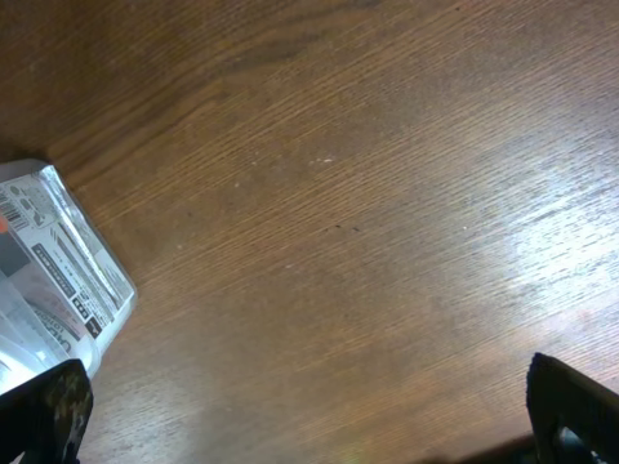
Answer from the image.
[request] Is the spot at pixel column 167, row 155 set back farther from the camera than the spot at pixel column 439, row 352? (yes/no)
[reply] No.
[request] Is the spot at pixel column 214, row 304 set back farther from the camera than the spot at pixel column 591, row 98? (yes/no)
[reply] Yes.
[request] Guess how far the spot at pixel column 301, row 254 is from the lens.
[reply] 0.266 meters.
[request] distance from the spot at pixel column 214, row 304 to the spot at pixel column 591, row 98?
[reply] 0.254 meters.
[request] What's the camera's distance to the spot at pixel column 618, row 258?
[reply] 0.265 meters.
[request] How far away from the viewer does the spot at pixel column 481, row 190 sit?
[reply] 0.251 meters.
